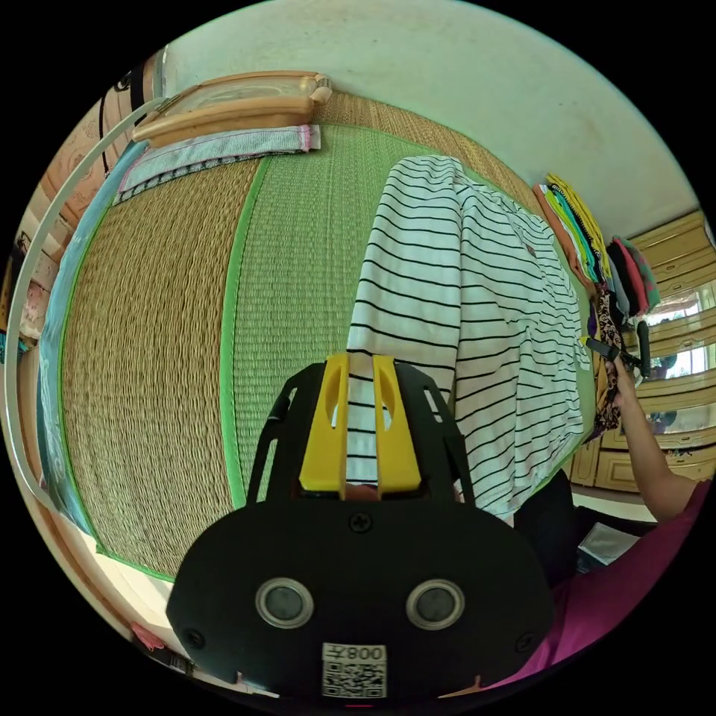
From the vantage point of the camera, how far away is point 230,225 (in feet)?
0.546

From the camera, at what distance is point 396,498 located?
0.061 m

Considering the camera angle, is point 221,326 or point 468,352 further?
point 468,352

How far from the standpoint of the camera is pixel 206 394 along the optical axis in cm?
15.2

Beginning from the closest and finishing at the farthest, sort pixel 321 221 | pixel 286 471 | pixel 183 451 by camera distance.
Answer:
pixel 286 471 → pixel 183 451 → pixel 321 221

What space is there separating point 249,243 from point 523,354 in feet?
1.228

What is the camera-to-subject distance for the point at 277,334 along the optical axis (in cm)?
17.3

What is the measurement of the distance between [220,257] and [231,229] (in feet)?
0.120

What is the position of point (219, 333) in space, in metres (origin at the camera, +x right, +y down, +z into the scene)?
(-0.126, -0.027, 0.159)

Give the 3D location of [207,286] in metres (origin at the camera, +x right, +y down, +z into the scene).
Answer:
(-0.146, -0.073, 0.158)

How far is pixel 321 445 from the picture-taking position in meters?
0.073

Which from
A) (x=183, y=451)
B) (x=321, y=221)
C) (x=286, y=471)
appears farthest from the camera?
(x=321, y=221)

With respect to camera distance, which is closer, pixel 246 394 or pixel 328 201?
pixel 246 394

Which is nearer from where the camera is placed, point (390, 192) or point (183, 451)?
point (183, 451)

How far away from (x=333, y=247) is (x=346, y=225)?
0.037 m

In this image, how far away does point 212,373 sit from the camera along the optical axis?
155 mm

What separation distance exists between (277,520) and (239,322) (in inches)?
6.50

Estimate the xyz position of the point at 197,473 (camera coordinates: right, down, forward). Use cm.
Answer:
(-15.1, 9.9, 14.1)

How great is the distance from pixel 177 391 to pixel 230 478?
0.295 feet

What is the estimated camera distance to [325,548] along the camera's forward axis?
0.133 ft

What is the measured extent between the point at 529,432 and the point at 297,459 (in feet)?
1.099

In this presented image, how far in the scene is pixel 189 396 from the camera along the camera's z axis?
0.147 metres

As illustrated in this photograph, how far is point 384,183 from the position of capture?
0.765ft
